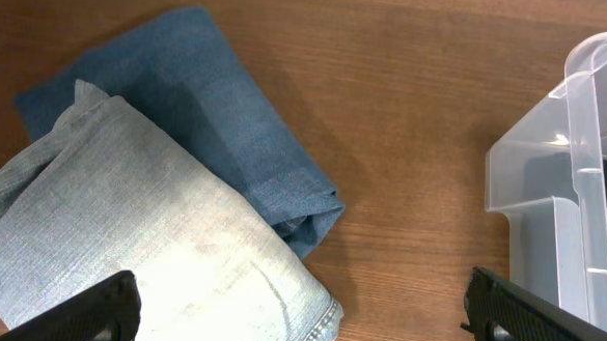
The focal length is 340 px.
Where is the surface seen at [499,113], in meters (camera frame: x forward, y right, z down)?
(0.328, 0.193, -0.056)

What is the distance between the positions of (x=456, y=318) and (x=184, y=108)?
0.934 feet

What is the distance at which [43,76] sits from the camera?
0.352 metres

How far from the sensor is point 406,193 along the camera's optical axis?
1.010ft

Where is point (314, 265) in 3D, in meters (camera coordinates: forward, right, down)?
(0.292, 0.010, 0.083)

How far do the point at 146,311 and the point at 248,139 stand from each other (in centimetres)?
14.0

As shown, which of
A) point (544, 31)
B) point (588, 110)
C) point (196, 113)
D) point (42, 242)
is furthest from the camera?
point (544, 31)

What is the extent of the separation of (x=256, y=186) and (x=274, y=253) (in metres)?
0.052

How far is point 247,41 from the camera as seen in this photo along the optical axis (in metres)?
0.357

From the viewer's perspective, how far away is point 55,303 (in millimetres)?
205

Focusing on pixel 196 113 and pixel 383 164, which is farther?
pixel 383 164

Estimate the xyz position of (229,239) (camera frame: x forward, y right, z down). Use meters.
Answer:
(0.230, -0.050, 0.047)

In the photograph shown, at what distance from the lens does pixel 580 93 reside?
181mm

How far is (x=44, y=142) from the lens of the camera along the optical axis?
0.220 meters

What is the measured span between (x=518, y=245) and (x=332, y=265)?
160 millimetres

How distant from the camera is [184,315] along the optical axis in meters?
0.224

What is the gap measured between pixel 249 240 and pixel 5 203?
0.153 metres

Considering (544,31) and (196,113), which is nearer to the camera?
(196,113)

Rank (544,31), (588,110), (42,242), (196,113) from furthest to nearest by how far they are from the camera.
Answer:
(544,31) → (196,113) → (42,242) → (588,110)

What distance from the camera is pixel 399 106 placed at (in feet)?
1.090

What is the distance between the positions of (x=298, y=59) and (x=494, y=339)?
31.5cm

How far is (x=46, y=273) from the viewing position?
0.673 feet

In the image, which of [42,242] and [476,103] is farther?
[476,103]
